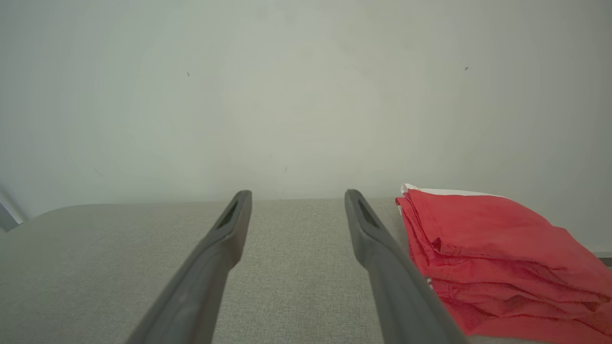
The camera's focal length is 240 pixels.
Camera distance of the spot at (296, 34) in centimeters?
The scene depth at the spot at (296, 34) is 45.1 centimeters.
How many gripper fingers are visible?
Two gripper fingers.
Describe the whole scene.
A grey, fabric-like surface stretches across the lower part of the view, with a pale, lightly marked wall behind it. Folded red fabric lies on the right, with a white edge showing behind it. Dark gripper fingers reach in from the bottom, with nothing held between them.
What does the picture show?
A gripper's view of a plain grey surface with folded red fabric on the right, in front of a pale wall.
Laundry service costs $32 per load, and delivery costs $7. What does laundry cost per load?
$32
